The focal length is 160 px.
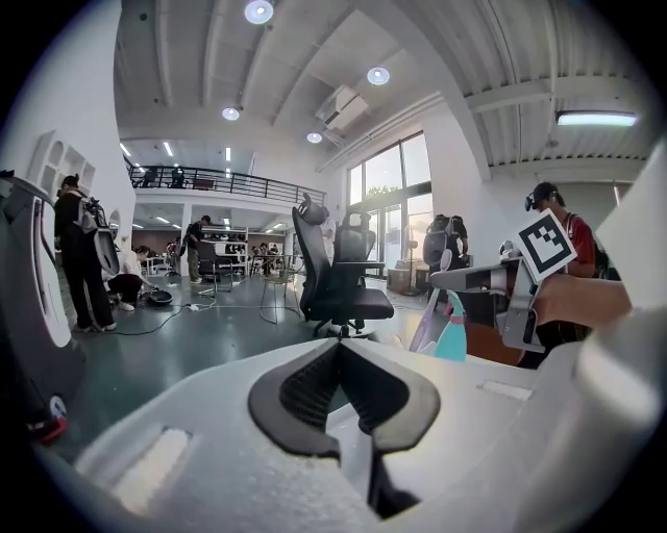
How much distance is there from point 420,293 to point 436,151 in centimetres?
336.8

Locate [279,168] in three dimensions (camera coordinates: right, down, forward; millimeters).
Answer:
(-2066, -3609, 5179)

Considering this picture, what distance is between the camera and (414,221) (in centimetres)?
387.8

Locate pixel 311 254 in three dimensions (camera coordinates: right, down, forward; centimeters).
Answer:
(-13.5, -5.5, 87.8)

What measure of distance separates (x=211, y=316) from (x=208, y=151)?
613.2 centimetres

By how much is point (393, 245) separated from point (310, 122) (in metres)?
5.192

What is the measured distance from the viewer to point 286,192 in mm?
5321

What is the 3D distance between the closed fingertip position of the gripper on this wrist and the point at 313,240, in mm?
928

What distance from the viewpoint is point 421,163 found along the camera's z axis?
3.537 m

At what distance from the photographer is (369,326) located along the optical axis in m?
1.625

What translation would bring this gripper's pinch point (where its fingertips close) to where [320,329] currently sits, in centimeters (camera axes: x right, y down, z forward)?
(-15.7, 61.0, 141.4)

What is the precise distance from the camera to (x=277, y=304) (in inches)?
89.37

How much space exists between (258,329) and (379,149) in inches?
231.48

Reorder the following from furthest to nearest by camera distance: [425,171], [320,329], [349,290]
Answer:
1. [425,171]
2. [320,329]
3. [349,290]

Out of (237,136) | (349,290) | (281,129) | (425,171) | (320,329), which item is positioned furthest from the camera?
(281,129)

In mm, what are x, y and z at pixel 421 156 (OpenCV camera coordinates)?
(2370, -2965, 3507)

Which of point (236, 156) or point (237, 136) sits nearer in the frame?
point (237, 136)

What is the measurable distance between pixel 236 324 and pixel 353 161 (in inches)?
242.07

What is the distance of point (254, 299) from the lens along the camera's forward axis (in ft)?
7.986

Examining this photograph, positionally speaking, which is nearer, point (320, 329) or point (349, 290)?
point (349, 290)

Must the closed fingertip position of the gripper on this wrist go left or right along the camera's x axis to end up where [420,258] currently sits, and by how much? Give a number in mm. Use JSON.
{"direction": "right", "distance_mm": 2070}

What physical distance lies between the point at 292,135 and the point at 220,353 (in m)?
7.057

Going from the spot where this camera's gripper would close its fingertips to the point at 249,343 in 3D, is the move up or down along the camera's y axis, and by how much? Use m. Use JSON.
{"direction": "down", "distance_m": 0.638}

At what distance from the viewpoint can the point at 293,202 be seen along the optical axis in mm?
5439

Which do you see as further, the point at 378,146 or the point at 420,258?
the point at 378,146

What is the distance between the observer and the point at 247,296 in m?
2.550

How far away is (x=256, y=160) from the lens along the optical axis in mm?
4667
